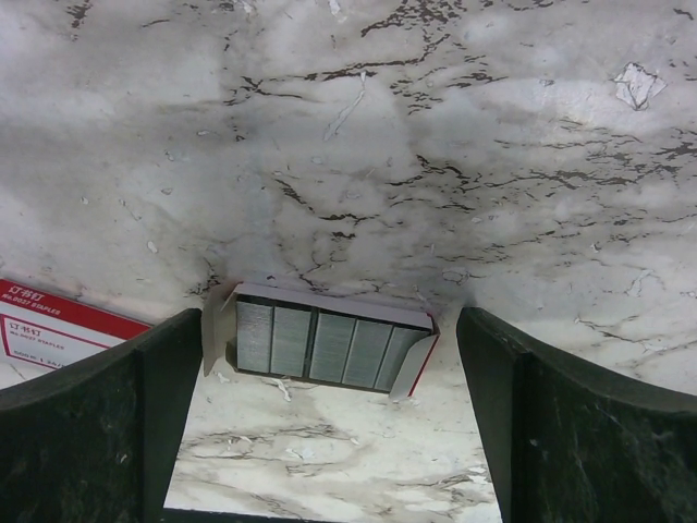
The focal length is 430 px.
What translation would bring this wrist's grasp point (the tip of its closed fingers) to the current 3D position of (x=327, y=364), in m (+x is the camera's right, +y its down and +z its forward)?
(-0.002, 0.019, 0.009)

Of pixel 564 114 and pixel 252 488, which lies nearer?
pixel 564 114

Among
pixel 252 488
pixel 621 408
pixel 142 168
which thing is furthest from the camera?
pixel 252 488

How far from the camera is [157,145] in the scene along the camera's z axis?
11.7 cm

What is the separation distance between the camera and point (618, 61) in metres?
0.096

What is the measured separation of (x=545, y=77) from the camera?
100mm

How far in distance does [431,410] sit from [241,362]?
86 millimetres

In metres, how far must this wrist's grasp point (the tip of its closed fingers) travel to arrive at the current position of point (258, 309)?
0.025

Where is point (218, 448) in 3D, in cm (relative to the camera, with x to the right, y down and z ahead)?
(-6.9, 9.7, 22.3)

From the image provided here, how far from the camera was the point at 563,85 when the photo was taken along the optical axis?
0.101 m

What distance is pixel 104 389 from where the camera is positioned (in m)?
0.087

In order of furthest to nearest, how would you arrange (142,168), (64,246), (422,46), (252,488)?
1. (252,488)
2. (64,246)
3. (142,168)
4. (422,46)

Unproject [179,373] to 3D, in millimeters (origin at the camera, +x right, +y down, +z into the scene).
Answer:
(-50, 32, 125)

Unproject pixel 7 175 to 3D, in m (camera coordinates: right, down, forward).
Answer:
(-0.102, -0.026, 0.126)

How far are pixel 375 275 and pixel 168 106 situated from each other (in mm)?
77

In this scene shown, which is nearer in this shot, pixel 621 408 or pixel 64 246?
pixel 621 408

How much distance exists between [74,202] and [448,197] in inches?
4.45

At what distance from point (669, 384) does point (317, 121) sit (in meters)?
0.168

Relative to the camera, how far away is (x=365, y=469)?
227 millimetres

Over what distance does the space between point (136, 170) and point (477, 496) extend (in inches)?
9.33

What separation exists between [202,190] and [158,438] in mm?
69

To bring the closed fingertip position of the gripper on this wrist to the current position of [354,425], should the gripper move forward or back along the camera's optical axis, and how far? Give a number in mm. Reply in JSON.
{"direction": "forward", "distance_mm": 51}

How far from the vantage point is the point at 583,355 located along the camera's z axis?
0.159m

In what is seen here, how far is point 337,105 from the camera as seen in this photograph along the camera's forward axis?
10.7cm

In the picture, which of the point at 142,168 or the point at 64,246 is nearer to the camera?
the point at 142,168

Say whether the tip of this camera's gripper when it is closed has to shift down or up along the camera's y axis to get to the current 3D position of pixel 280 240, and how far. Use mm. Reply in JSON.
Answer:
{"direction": "up", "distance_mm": 25}

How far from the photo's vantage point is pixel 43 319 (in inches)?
5.94
